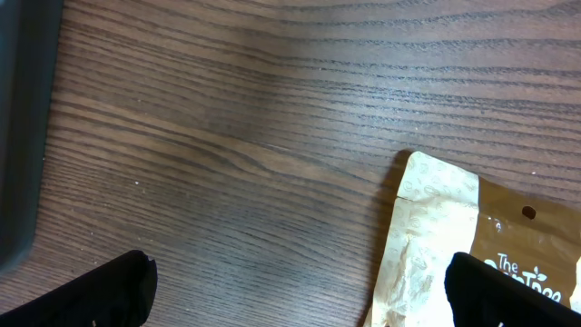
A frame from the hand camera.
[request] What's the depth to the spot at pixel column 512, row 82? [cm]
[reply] Depth: 16.1 cm.
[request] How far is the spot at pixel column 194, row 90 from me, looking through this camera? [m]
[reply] The camera is 0.170 m from the spot at pixel column 194, row 90.
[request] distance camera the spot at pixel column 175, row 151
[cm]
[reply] Maybe 17.7 cm.
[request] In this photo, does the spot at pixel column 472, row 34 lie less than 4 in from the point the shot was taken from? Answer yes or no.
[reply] no
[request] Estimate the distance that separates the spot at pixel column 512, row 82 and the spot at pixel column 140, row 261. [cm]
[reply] roughly 19.8 cm
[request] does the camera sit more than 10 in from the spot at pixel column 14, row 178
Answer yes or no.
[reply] no
